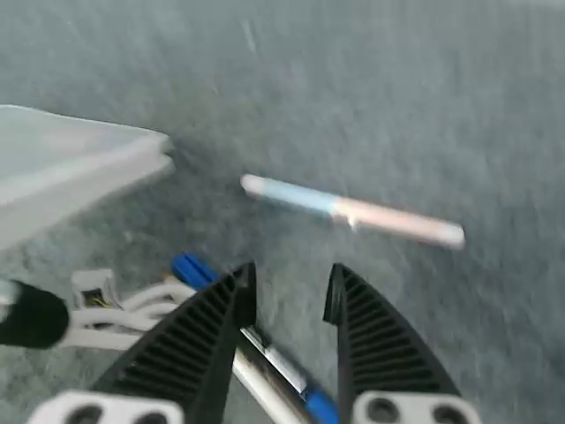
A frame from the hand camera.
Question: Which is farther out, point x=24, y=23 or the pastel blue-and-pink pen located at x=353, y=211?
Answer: Point x=24, y=23

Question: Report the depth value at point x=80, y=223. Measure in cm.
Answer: 27.5 cm

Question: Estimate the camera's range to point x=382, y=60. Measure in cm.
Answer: 30.9 cm

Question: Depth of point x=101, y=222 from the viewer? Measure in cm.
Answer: 27.4 cm

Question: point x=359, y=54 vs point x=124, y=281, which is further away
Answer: Point x=359, y=54

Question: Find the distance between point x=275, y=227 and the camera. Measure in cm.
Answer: 26.3 cm

